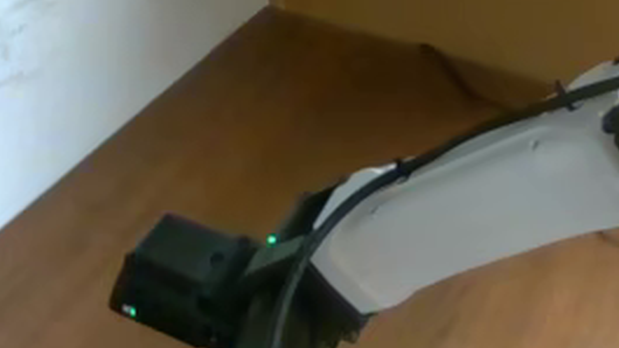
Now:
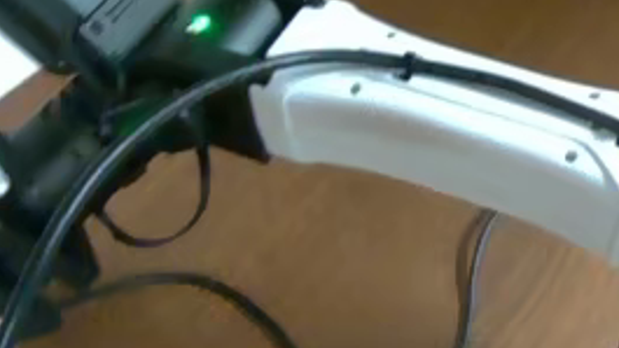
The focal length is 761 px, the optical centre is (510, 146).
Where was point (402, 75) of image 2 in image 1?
moved
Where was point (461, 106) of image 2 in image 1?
moved
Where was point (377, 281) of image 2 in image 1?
out of view
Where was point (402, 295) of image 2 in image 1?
out of view
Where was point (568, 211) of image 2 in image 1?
moved
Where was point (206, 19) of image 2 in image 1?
moved
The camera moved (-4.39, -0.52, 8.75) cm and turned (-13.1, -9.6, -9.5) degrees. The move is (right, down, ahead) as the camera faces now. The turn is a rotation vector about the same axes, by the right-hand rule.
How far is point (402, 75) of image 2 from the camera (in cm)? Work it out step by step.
Match in image 1: it moved, so can't triangulate
Depth: about 32.1 cm
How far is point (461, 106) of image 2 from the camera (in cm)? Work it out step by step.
Match in image 1: it moved, so can't triangulate
Depth: about 31.4 cm
